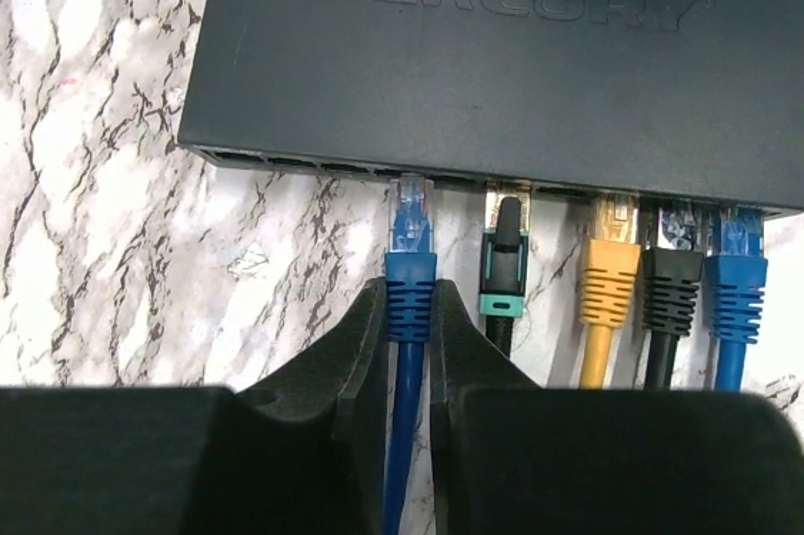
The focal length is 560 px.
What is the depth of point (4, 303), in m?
0.159
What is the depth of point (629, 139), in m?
0.140
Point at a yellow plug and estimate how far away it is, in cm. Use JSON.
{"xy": [610, 250], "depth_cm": 14.2}
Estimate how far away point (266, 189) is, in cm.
16.4
